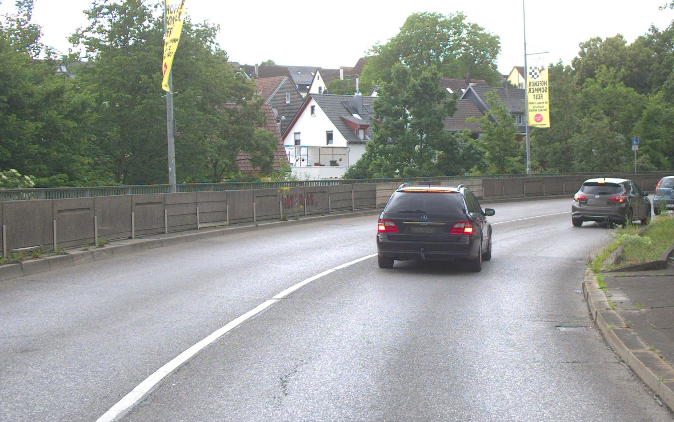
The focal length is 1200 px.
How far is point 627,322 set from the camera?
1270cm

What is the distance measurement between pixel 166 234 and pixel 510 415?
18819 millimetres

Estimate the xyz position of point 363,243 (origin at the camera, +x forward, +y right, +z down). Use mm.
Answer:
(27972, 678, 837)

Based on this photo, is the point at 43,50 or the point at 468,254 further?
the point at 43,50

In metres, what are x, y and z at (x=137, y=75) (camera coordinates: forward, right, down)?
(38.62, -6.34, -4.19)

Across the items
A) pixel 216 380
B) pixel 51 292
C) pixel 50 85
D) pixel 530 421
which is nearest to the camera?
pixel 530 421

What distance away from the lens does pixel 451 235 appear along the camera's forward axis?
1956 cm

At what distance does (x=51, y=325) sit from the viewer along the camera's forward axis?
12.5 meters

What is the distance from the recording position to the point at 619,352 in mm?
11374

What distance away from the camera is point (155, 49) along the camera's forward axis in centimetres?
3970

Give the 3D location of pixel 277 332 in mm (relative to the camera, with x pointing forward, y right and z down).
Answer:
(12172, -579, 1267)

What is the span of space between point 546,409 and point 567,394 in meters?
0.56

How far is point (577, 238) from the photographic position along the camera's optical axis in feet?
103

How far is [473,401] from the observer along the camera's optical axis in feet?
28.2

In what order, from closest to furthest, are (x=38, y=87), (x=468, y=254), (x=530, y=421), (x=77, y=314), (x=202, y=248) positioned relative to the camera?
(x=530, y=421)
(x=77, y=314)
(x=468, y=254)
(x=202, y=248)
(x=38, y=87)

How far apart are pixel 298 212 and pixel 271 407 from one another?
27220 mm

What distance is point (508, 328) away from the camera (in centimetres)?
1327

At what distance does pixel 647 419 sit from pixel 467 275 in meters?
12.1

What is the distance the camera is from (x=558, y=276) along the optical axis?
20.6 meters

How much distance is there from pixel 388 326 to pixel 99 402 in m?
5.24

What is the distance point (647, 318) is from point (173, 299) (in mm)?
5833

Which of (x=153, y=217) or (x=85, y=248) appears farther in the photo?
(x=153, y=217)

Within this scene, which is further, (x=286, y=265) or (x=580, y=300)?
(x=286, y=265)
